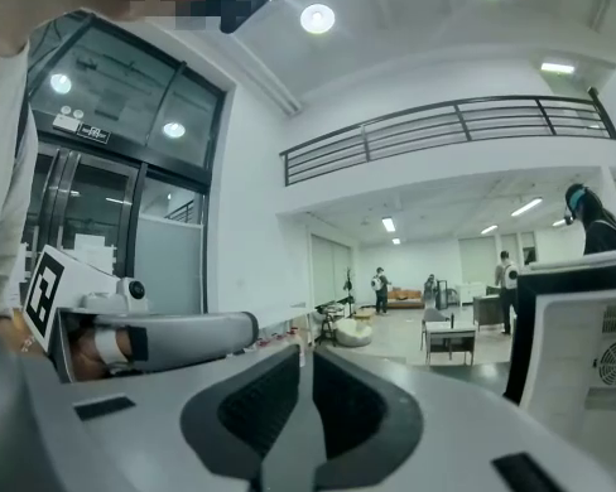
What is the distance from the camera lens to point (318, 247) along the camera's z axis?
16.662 ft

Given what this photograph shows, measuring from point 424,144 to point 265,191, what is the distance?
2.682m

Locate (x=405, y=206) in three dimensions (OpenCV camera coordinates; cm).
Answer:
(200.5, -82.8, 359.3)

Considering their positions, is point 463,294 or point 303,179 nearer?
point 303,179

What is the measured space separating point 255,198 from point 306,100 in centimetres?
268.0

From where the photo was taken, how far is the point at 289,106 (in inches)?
145.05

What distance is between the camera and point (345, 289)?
18.820 feet

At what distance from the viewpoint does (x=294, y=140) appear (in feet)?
12.052

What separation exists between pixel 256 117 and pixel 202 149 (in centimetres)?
130.7

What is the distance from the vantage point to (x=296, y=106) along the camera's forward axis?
367.9 centimetres

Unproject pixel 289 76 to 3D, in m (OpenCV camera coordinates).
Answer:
(-0.380, -3.429, 3.087)

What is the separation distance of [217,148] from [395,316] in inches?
264.18

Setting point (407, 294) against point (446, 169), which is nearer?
point (446, 169)

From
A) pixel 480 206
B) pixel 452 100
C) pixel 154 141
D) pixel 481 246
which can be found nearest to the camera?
pixel 154 141

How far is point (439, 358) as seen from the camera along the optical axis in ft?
6.841

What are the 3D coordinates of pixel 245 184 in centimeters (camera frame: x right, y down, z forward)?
(-97.3, -95.8, 281.1)

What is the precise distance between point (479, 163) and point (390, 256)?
5293 millimetres

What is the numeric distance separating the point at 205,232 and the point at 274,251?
4.006 ft

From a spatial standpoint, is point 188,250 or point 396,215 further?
point 396,215

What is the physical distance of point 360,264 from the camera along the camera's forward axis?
7.238 metres

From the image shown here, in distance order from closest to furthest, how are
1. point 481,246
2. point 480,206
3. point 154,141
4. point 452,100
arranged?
point 154,141, point 452,100, point 480,206, point 481,246

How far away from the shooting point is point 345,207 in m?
3.905

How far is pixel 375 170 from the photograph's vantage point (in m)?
2.555
